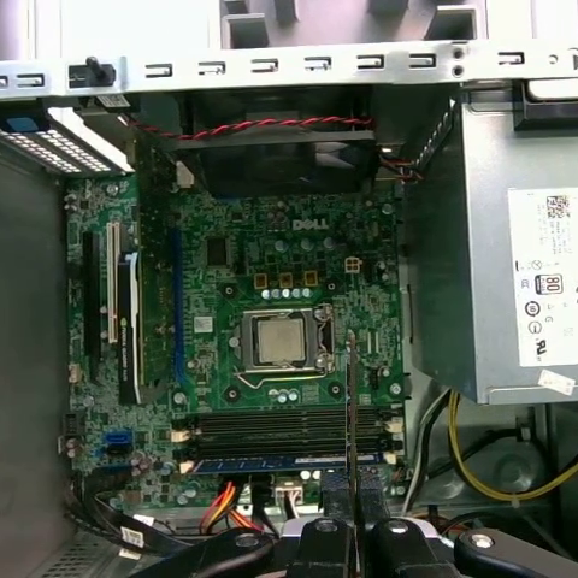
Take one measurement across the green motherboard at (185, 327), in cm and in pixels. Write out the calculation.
True size ≈ 24.2 cm
Edges: (69, 327), (400, 328)
Size in pixels = √((400 − 69)² + (328 − 327)²) = 331 px
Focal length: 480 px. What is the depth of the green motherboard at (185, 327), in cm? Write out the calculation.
Distance = focal length × true size ÷ size in pixels = 480 × 24.2 ÷ 331 = 35.1 cm
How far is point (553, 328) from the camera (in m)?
0.207
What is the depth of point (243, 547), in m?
0.098
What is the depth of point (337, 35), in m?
0.369
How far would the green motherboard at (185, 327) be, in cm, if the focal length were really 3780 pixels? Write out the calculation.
Distance = focal length × true size ÷ size in pixels = 3780 × 24.2 ÷ 331 = 276.4 cm
